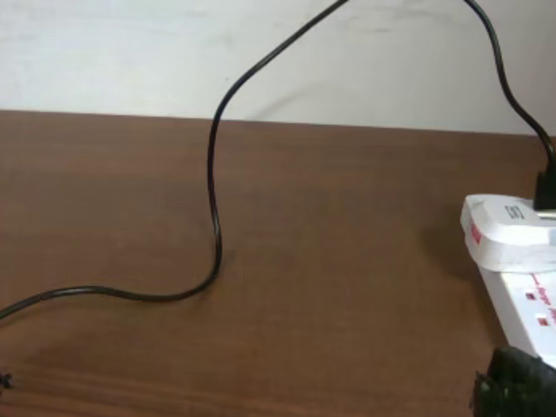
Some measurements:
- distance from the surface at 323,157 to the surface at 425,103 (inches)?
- roughly 5.8 inches
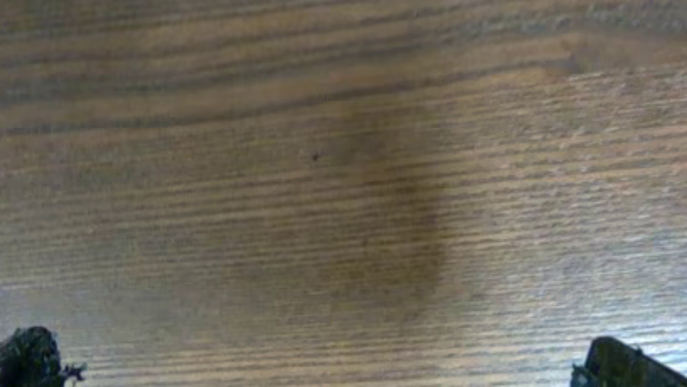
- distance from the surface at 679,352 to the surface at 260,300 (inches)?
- roughly 4.2 inches
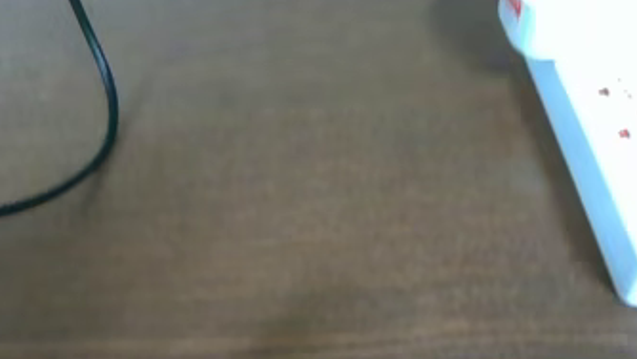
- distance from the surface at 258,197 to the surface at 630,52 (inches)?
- roughly 6.4 inches
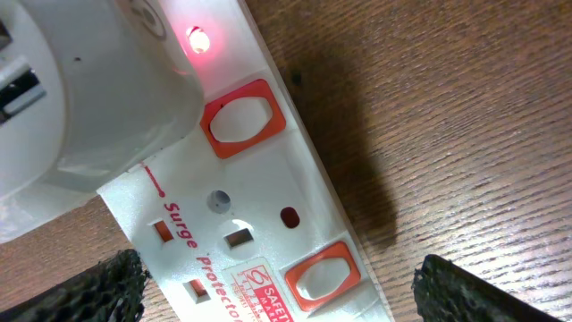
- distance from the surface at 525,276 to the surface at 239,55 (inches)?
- roughly 5.0 inches
